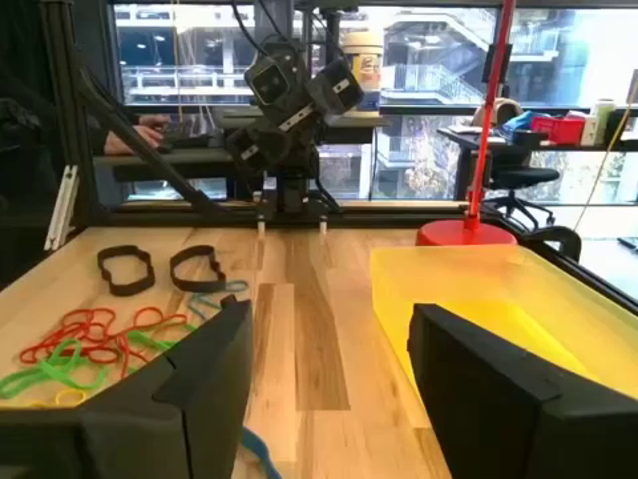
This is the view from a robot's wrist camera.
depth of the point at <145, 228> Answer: About 71.8 cm.
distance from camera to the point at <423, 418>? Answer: About 33.5 cm.
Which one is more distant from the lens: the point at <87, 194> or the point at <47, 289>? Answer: The point at <87, 194>.
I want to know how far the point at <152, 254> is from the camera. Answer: About 61.5 cm.
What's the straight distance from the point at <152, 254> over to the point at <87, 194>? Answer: About 19.9 cm.
